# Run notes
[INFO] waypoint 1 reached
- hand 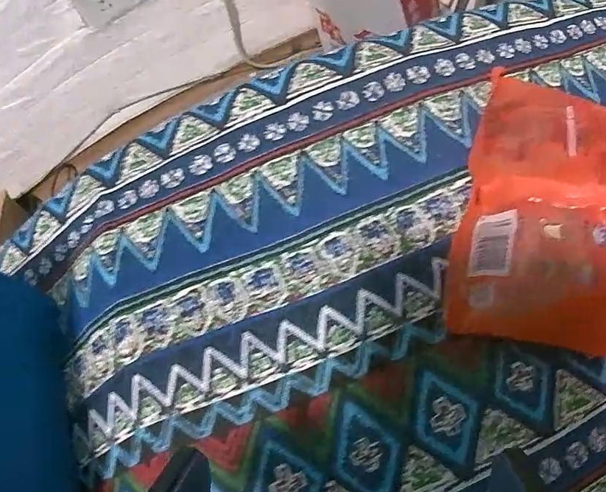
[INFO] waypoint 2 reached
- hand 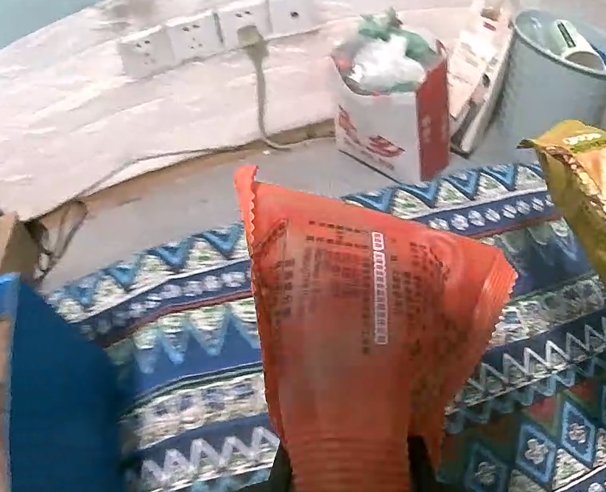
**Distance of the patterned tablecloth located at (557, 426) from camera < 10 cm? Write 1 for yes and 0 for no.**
0

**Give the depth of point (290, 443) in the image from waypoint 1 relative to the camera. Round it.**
About 17 cm.

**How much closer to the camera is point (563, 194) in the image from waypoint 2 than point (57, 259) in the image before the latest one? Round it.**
7 cm.

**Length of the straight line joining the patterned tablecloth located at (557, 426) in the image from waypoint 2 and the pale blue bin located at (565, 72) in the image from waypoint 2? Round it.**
About 66 cm.

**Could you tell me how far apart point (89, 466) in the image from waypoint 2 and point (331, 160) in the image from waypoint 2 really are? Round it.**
About 78 cm.

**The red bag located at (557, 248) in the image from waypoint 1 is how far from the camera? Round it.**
About 17 cm.

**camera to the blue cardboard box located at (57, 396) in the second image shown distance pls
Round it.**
About 19 cm.

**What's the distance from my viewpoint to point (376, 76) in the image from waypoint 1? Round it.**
About 24 cm.

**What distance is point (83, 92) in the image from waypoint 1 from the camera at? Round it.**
About 74 cm.

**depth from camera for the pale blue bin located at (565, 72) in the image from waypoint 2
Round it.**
About 65 cm.

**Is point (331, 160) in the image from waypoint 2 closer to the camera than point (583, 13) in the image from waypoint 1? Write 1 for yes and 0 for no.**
0

